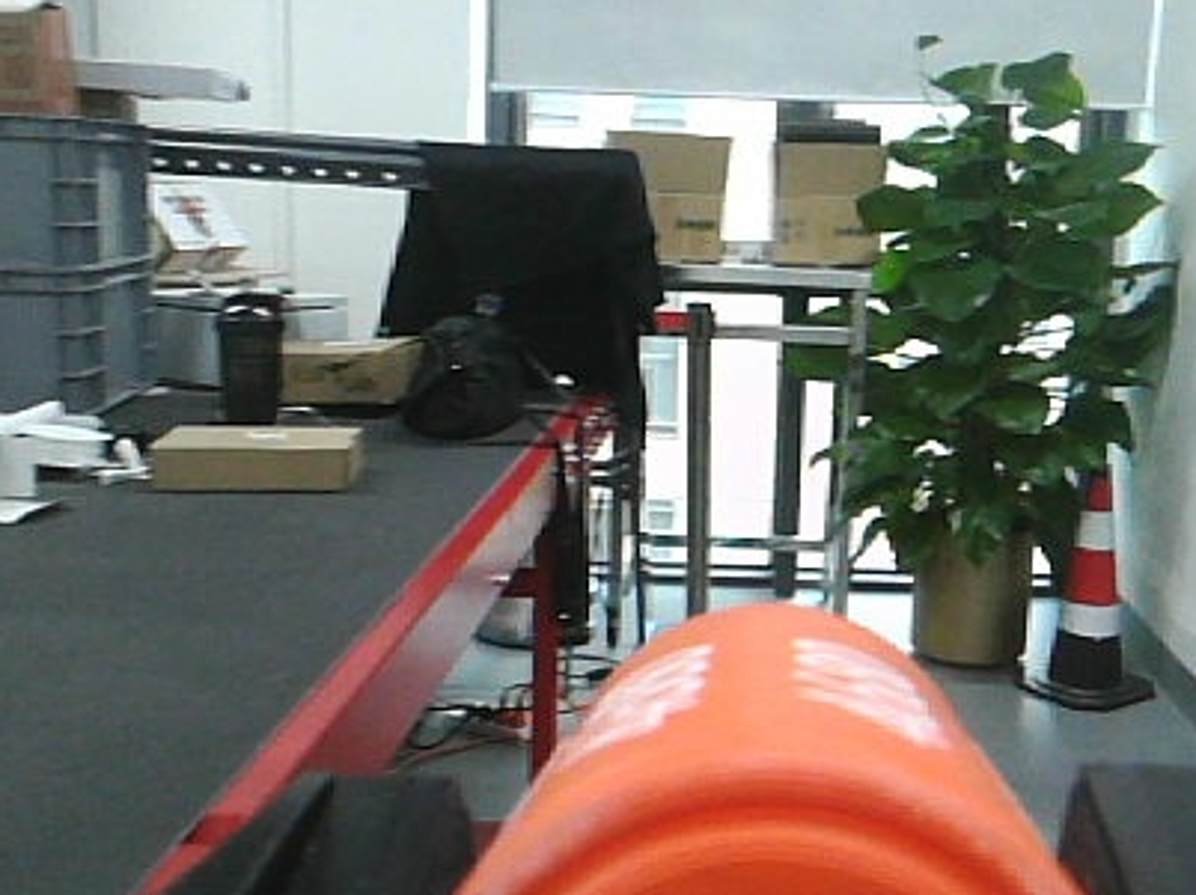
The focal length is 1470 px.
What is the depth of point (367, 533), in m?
1.42
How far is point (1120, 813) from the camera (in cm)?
10.2
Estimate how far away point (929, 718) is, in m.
0.11
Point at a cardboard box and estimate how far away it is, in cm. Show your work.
Pixel: (197, 459)
Endpoints: (150, 457), (361, 457)
Span in pixels = 361 − 150 = 211 px
True span ≈ 22.6 cm
Depth = focal length × true span ÷ span in pixels = 1470 × 22.6 ÷ 211 = 157.5 cm
